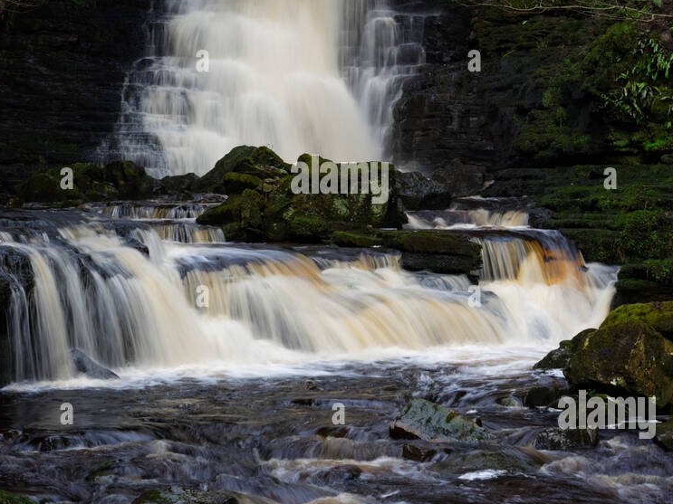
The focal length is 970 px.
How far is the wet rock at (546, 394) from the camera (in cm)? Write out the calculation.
Edge pixels: (561, 379), (532, 408)
True size ~ 37.5 cm
Size in the image = sqrt((561 - 532)**2 + (408 - 379)**2) = 41 px
Distance = focal length * true size / size in the image = 970 * 37.5 / 41 = 887.2 cm
